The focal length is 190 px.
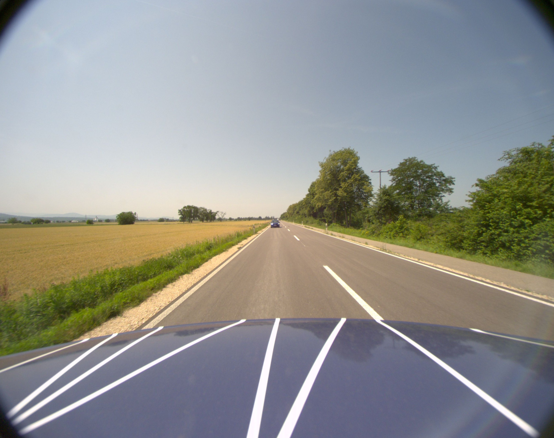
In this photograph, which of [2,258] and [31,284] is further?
[2,258]

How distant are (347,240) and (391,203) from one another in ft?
41.8

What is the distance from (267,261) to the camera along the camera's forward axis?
7755mm

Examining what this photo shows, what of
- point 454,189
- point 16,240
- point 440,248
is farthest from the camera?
point 454,189

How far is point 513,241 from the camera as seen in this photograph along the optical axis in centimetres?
783

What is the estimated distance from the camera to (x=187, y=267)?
686 cm

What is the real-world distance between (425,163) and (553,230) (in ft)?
139

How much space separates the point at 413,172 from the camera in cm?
4212

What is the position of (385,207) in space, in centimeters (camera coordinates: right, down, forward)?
(1384, -180, 2513)

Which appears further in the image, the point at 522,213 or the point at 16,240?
the point at 16,240

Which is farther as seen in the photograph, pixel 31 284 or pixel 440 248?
pixel 440 248

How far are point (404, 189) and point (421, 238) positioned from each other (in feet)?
122

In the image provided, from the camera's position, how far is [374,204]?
25.8 meters

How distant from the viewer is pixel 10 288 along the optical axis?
699 cm

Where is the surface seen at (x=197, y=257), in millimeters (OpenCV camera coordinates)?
(-3891, 1758, 9353)

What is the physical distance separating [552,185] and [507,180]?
6.98 ft

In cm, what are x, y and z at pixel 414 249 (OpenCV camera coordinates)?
(841, 173, 1201)

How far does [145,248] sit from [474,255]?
2226cm

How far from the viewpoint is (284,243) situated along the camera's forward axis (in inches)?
529

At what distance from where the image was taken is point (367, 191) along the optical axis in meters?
34.4

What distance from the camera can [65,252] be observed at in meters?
15.0

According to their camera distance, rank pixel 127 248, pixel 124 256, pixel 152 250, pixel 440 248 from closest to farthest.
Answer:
pixel 440 248 < pixel 124 256 < pixel 152 250 < pixel 127 248

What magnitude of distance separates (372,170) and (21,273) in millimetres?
49479
